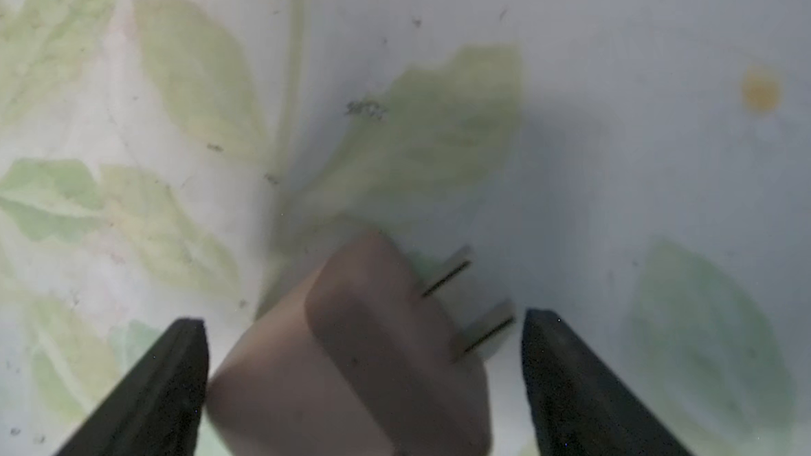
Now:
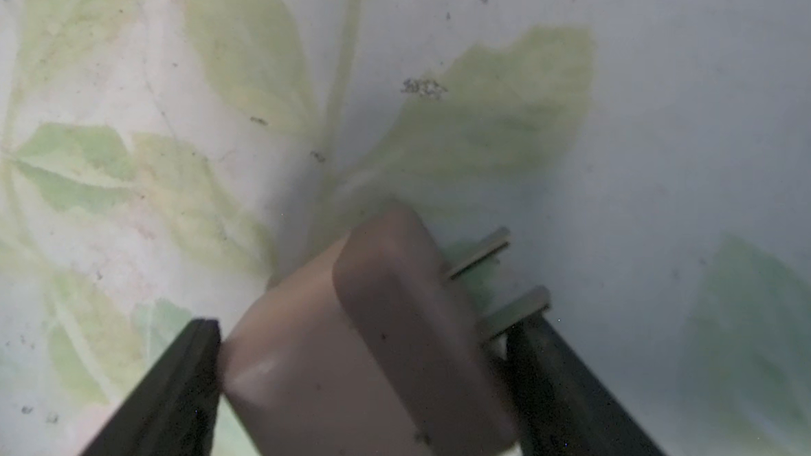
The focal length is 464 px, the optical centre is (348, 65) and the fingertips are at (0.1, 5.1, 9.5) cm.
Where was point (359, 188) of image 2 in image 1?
[312, 207]
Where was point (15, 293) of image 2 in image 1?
out of view
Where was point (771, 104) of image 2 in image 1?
[690, 110]
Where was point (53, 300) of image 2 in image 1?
[34, 326]
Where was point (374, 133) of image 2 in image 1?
[322, 154]
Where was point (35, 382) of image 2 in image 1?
[22, 405]
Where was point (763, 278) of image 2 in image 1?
[692, 277]
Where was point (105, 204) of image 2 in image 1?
[77, 233]
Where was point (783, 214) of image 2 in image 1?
[707, 214]
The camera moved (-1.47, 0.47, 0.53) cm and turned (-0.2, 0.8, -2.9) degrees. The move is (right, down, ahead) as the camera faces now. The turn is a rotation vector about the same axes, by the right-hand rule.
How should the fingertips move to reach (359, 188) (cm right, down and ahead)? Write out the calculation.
In image 1: (312, 207)
Lens distortion: small
Corrected for the turn = (312, 207) rotated by (0.2, -0.8, 2.9) degrees = (298, 203)
Parallax in x = 298 - 359 = -61 px
Pixels from centre = 298 - 348 = -50 px
Depth = (focal length * move right - pixels from centre * move ahead) / parallax = (464 * (-1.47) - (-50) * 0.53) / (-61) = (-682.08 - (-26.5)) / (-61) = -655.58 / (-61) = 10.7 cm
Right of the camera: about 0.3 cm
Down from the camera: about 2.7 cm
Offset = (right, down, depth) - fingertips = (0.3, 2.7, 10.7) - (0.1, 5.1, 9.5) = (0.2, -2.4, 1.2) cm
Would the fingertips close on that exact spot? no
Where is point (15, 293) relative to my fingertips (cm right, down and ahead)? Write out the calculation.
In image 1: out of view, so can't triangulate
Depth by eye: about 12.7 cm
Right of the camera: about -9.2 cm
Down from the camera: about 5.8 cm
Offset = (right, down, depth) - fingertips = (-9.2, 5.8, 12.7) - (0.1, 5.1, 9.5) = (-9.3, 0.7, 3.2) cm
Would the fingertips close on that exact spot? no
